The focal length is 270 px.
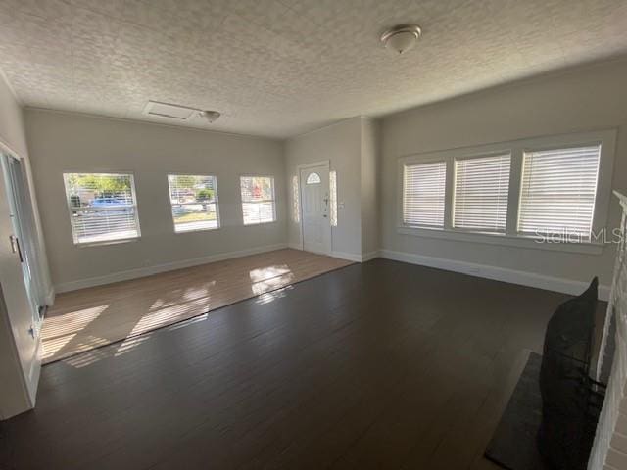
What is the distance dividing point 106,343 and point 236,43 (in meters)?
3.16

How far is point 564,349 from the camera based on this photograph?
132 cm

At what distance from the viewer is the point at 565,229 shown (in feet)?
11.6

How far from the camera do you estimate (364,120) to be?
16.5 ft

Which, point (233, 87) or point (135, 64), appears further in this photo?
point (233, 87)

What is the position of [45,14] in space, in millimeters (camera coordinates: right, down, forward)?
(-1928, -1590, 1942)

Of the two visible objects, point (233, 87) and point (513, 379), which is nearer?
point (513, 379)

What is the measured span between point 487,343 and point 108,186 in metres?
5.78

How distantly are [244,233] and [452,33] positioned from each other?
5.17 meters

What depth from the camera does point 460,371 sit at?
216 centimetres

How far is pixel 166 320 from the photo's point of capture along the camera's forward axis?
3195 mm

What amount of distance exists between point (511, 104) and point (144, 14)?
438cm

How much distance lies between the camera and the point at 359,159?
509 cm

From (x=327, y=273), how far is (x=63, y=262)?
13.9 ft

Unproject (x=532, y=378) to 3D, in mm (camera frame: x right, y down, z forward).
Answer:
(1667, 1092, 2055)

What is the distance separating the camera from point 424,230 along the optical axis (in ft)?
16.4

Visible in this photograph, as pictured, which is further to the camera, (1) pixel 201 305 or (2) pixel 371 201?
(2) pixel 371 201

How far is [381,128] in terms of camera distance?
5.32 meters

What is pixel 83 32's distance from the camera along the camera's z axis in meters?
2.18

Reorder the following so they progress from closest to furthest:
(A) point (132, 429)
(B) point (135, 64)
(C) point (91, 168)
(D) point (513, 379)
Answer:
(A) point (132, 429) → (D) point (513, 379) → (B) point (135, 64) → (C) point (91, 168)

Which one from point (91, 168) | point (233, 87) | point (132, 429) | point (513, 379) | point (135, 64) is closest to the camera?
point (132, 429)

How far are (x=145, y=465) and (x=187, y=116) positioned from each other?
4607 millimetres

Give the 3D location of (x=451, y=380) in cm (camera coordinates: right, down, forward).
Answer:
(105, 111, 206)
